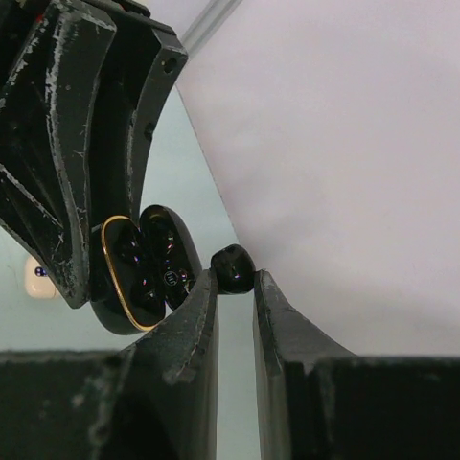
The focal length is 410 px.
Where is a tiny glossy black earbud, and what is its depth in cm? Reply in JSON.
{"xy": [231, 261], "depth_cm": 14.4}
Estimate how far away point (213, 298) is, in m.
0.114
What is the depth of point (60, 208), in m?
0.177
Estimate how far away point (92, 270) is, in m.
0.182
